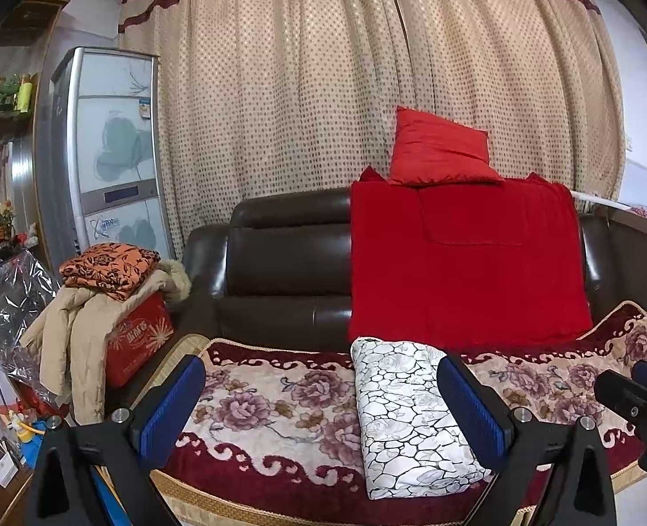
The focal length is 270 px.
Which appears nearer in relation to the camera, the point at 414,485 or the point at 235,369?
the point at 414,485

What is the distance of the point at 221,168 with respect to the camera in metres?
1.144

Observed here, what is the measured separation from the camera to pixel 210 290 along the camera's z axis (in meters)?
1.016

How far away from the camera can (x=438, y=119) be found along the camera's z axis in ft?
2.958

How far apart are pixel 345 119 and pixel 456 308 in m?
0.823

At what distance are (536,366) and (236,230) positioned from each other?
3.651 ft

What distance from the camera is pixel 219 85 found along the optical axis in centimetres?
97.8

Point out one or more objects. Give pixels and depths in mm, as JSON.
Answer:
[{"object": "standing air conditioner", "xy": [106, 149], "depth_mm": 766}, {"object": "floral sofa cover", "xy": [275, 408], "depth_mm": 525}, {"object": "red cushion", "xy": [440, 149], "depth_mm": 868}, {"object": "red blanket", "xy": [467, 265], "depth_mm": 730}, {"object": "red box", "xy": [137, 336], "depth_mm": 596}]

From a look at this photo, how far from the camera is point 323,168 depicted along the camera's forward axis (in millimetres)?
1078

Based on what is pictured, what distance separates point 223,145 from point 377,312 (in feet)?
3.191

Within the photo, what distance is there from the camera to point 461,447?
0.292 meters

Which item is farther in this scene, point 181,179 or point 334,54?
point 181,179

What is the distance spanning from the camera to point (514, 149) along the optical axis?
88.3 cm

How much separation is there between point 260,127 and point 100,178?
706 millimetres

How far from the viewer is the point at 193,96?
997 mm

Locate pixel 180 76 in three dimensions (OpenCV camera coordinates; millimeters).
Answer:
(-653, -876, 921)

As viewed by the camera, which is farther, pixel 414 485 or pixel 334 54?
pixel 334 54

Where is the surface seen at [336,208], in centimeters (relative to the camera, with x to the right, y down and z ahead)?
(4.6, -18.6, 92.4)
